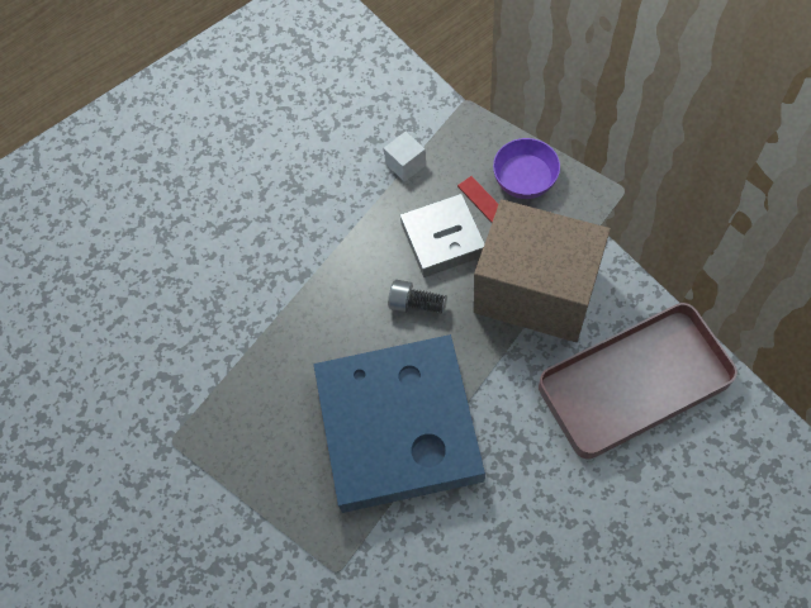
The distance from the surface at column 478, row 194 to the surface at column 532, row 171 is 0.06 m.
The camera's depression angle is 65 deg.
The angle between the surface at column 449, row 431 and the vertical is 90 deg.
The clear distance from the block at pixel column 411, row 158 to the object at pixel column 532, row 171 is 0.07 m.
